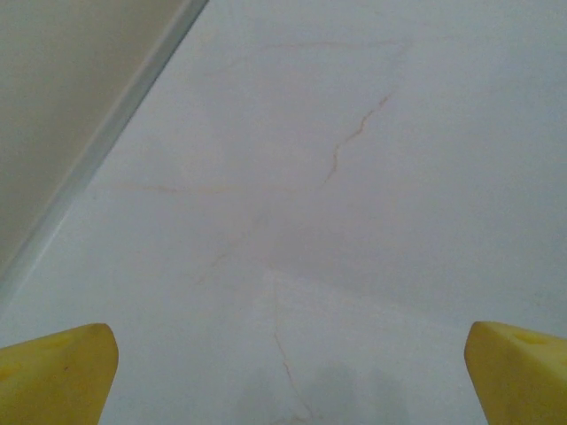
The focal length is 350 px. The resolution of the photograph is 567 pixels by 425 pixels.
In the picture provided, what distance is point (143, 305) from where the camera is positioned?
0.226 m

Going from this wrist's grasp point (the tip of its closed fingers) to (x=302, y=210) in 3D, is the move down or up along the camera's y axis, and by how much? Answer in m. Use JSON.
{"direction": "up", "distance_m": 0.036}

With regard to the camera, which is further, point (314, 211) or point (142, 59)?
point (142, 59)

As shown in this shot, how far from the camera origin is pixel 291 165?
0.261 m

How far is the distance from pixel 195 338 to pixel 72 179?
0.171m

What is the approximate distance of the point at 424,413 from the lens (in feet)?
0.598

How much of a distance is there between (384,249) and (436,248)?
0.107 ft

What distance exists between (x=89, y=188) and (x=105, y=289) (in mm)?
88

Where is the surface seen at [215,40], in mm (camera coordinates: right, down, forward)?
(-66, -166, 335)

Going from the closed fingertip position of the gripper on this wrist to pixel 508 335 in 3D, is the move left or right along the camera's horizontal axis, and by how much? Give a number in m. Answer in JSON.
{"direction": "right", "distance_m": 0.051}

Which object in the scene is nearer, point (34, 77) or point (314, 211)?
point (314, 211)

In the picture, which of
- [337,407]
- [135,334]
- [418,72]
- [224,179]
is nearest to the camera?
[337,407]

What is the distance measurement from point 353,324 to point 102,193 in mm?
210

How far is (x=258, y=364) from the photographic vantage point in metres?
0.202

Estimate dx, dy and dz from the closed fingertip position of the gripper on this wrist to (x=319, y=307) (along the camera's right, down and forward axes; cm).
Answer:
(2.0, 2.4, 11.9)

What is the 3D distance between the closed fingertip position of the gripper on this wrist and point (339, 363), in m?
0.120

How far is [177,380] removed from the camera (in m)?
0.203

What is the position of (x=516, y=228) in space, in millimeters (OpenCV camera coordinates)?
(148, 11, 220)

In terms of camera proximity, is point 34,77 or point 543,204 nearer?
point 543,204

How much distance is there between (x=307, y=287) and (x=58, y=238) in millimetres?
188

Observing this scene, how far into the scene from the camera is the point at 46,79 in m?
0.282

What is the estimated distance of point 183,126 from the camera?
290mm

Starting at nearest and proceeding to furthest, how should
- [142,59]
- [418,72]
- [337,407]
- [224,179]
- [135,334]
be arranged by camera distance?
[337,407] → [135,334] → [224,179] → [418,72] → [142,59]

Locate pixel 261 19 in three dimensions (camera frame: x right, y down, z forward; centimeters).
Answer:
(-2.2, -19.0, 34.2)

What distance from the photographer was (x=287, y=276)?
223 millimetres

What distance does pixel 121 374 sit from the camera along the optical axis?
0.208 metres
